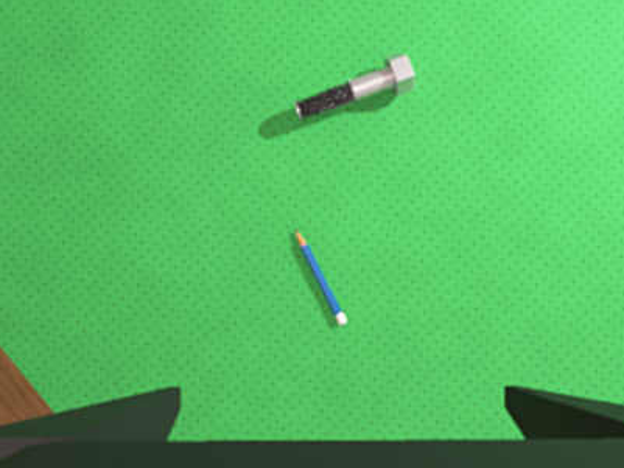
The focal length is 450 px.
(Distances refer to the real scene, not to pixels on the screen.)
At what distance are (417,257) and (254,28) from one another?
25.4 cm

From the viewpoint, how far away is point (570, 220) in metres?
0.402

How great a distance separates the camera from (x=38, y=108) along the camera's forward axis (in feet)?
1.327

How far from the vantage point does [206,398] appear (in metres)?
0.415

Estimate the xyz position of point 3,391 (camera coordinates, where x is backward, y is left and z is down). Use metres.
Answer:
(-1.220, 0.817, 0.415)

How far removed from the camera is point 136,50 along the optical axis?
15.76 inches

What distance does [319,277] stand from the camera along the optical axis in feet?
1.316

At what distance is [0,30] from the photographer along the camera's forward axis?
40.1cm

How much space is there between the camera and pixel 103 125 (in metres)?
0.404

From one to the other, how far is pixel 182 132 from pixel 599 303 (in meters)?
0.403

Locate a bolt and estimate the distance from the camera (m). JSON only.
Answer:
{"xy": [361, 87], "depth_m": 0.374}

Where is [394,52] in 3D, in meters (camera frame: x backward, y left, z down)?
(-0.397, -0.074, -0.164)

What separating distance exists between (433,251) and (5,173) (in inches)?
15.53

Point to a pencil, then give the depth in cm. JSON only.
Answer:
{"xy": [321, 280], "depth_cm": 40.1}

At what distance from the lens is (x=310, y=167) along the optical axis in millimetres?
403

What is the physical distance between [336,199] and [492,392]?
0.725ft
